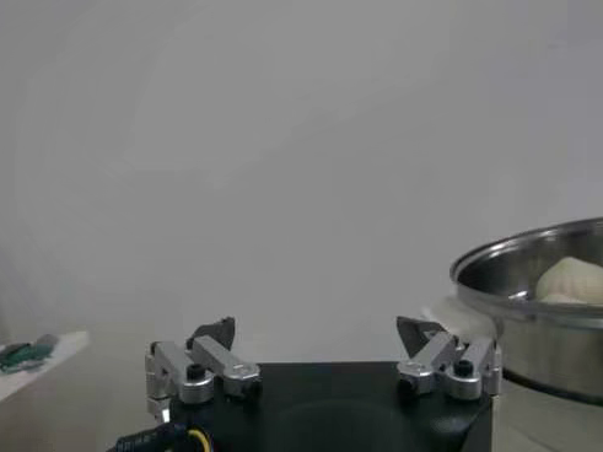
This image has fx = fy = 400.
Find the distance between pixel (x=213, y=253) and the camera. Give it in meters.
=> Maybe 0.697 meters.
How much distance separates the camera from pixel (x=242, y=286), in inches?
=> 27.5 inches or so.
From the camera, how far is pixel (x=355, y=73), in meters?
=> I'd say 0.652 meters.
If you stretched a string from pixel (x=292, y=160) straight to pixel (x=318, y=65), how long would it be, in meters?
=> Looks like 0.157 meters.
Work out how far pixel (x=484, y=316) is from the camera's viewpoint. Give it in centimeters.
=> It's about 34.6 centimeters away.
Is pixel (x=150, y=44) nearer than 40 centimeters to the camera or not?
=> no
